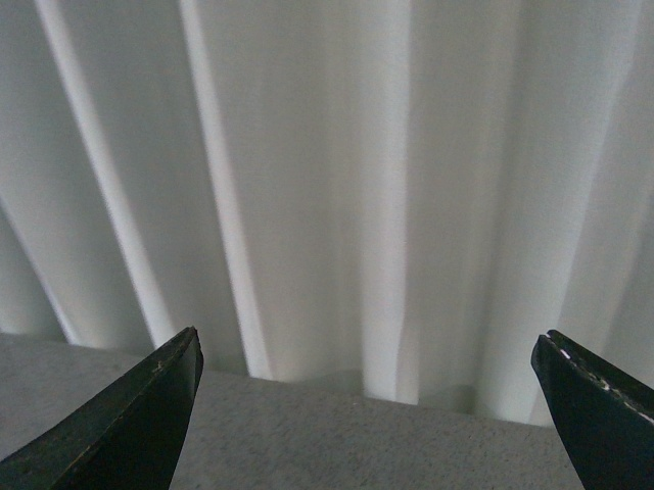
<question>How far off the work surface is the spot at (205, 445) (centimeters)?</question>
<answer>Around 0.0 centimetres.</answer>
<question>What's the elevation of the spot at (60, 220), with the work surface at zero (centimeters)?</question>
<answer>Around 22.1 centimetres.</answer>
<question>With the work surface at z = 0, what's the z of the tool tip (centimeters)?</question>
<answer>Around 32.7 centimetres.</answer>
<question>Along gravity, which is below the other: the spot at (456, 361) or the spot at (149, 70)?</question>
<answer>The spot at (456, 361).</answer>
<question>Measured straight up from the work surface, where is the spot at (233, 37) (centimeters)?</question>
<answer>Around 40.4 centimetres.</answer>
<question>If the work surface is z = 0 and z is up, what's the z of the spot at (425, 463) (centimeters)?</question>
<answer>Around 0.0 centimetres.</answer>
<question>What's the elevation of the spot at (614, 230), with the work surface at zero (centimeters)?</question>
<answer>Around 24.1 centimetres.</answer>
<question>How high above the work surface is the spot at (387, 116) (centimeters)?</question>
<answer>Around 33.7 centimetres.</answer>
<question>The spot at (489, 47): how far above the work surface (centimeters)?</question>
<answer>Around 38.5 centimetres.</answer>
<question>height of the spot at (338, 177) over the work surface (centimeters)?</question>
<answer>Around 27.3 centimetres.</answer>
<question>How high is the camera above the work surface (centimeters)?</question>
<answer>Around 39.3 centimetres.</answer>
